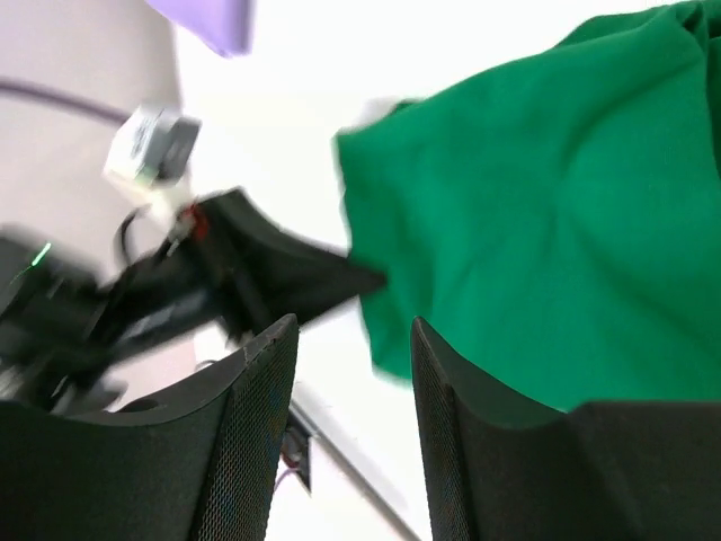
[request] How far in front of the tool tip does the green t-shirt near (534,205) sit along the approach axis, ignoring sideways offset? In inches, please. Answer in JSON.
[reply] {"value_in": 4.1}
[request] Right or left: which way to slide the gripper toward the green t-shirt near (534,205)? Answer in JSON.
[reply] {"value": "right"}
